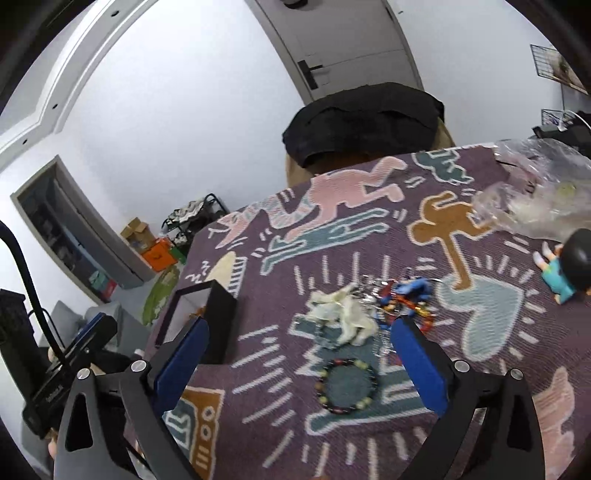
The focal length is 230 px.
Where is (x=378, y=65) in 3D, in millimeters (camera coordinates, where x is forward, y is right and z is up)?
(1078, 537, 1284)

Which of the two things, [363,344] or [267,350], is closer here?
[363,344]

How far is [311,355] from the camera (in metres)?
0.243

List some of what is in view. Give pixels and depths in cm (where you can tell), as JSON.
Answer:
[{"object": "clear plastic bag", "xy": [535, 199]}, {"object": "dark multicoloured bead bracelet", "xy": [347, 384]}, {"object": "box", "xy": [216, 325], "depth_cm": 29.7}]

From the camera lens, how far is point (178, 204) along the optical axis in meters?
1.951

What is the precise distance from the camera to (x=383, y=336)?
22.1 cm

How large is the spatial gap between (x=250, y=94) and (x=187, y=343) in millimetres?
1705

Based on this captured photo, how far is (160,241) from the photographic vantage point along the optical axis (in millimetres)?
2156

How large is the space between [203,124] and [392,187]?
1.634 meters

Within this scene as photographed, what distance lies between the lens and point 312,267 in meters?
0.340

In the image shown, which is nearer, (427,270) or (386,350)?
(386,350)

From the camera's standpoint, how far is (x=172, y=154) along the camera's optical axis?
1591mm

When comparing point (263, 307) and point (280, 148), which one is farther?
point (280, 148)

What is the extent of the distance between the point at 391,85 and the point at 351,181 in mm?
393

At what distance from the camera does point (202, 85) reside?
1211 millimetres

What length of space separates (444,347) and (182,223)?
2048mm

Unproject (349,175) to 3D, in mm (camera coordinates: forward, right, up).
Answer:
(431, 101, 157)

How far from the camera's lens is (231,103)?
133.3 centimetres
